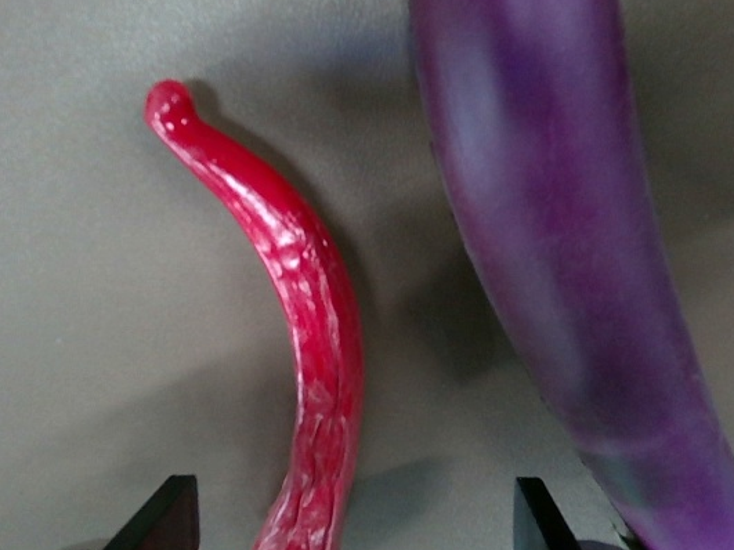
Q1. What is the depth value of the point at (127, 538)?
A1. 5 inches

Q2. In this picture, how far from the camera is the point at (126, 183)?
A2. 5 inches

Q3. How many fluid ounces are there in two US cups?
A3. 16 fluid ounces

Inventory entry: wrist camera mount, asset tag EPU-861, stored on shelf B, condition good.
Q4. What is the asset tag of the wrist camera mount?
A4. EPU-861

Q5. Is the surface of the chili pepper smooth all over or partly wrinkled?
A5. It is partly wrinkled, mostly along its lower part.

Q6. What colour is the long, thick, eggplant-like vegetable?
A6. Purple

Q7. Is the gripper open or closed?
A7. Open

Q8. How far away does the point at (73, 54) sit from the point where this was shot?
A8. 5 inches

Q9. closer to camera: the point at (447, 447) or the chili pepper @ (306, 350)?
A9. the chili pepper @ (306, 350)

